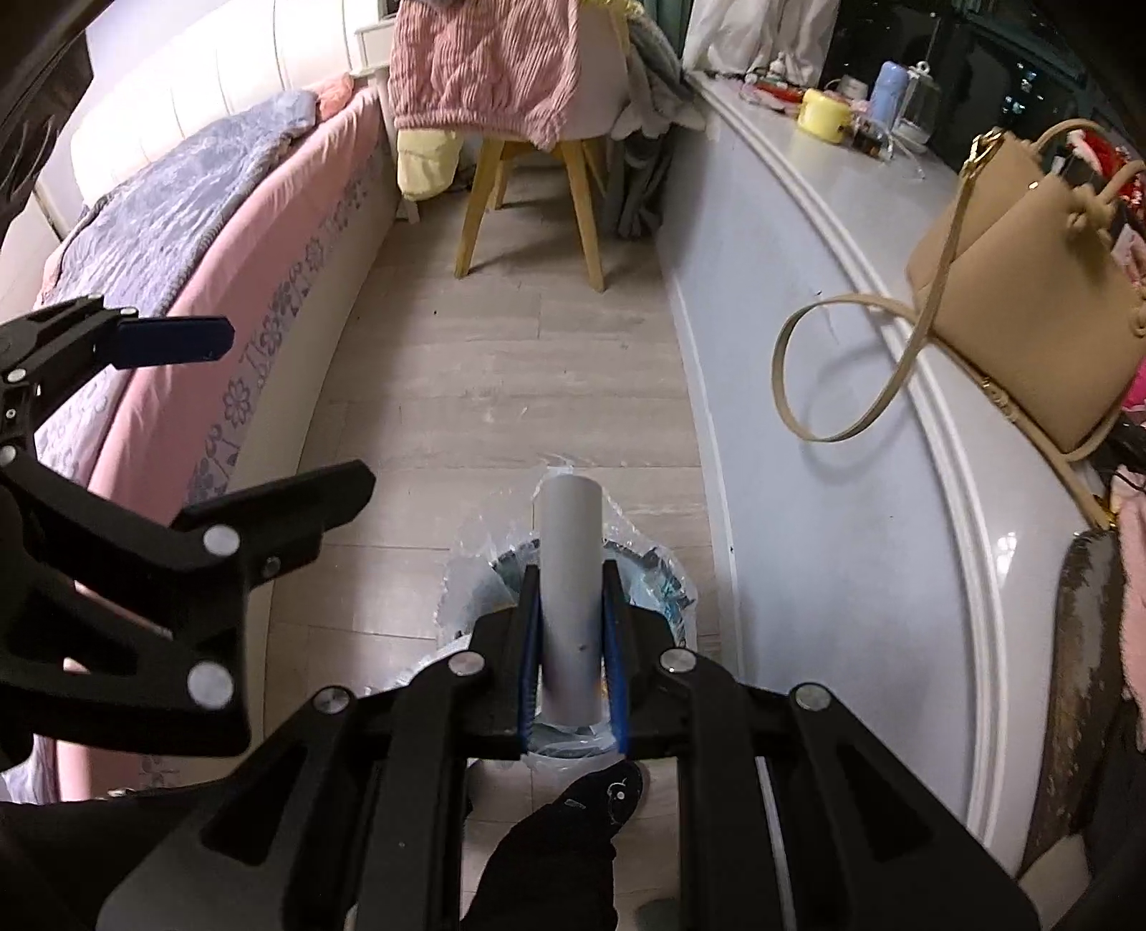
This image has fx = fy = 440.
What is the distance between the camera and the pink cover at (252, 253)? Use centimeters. Roughly 54.2 centimeters.
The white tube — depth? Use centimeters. Roughly 10.3 centimeters.
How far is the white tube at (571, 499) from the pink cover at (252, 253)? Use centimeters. Roughly 80.9 centimeters.
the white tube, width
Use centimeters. Roughly 1.4 centimeters.
